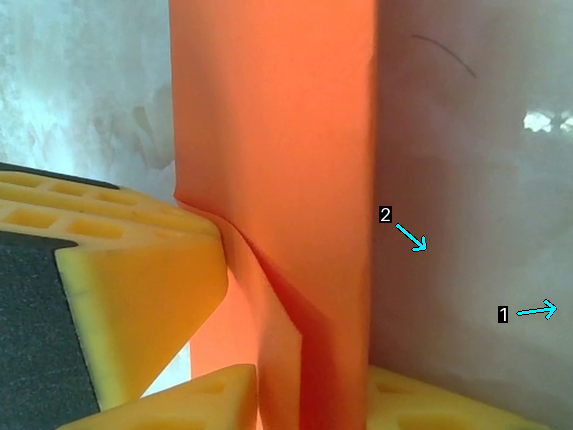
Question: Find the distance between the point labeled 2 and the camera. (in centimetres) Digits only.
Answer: 8.0

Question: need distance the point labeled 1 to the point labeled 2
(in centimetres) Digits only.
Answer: 2.2

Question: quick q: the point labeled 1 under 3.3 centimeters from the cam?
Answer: No

